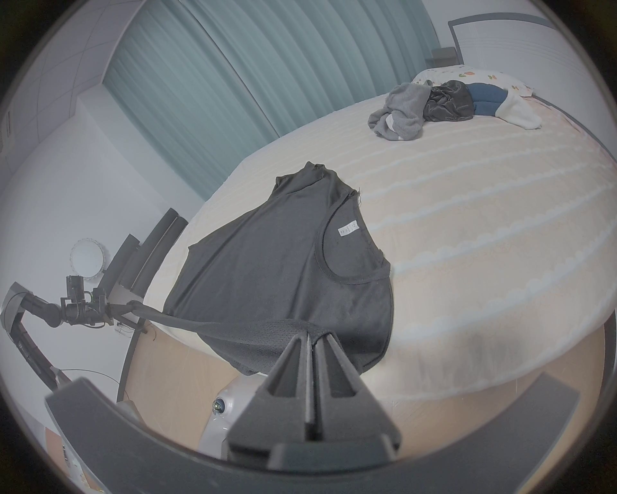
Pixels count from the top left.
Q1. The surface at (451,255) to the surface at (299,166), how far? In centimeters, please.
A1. 50.9 centimeters

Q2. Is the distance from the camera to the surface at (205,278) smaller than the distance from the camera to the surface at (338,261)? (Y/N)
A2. N

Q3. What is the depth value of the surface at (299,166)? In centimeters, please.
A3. 53.1 centimeters

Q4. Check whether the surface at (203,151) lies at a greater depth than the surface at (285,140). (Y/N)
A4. Y

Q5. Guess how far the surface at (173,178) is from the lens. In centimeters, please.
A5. 187.3 centimeters

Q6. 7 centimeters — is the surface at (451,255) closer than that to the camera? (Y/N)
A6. N

